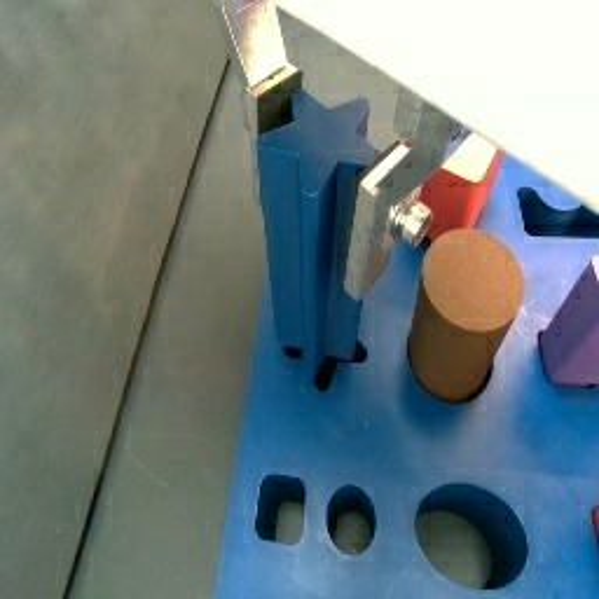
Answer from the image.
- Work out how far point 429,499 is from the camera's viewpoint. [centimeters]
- 17.9 cm
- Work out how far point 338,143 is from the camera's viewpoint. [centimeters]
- 13.0 cm
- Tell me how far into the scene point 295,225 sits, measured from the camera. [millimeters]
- 139 mm
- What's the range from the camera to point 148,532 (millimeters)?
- 226 mm
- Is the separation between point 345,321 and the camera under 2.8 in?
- no
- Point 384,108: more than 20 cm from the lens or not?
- yes
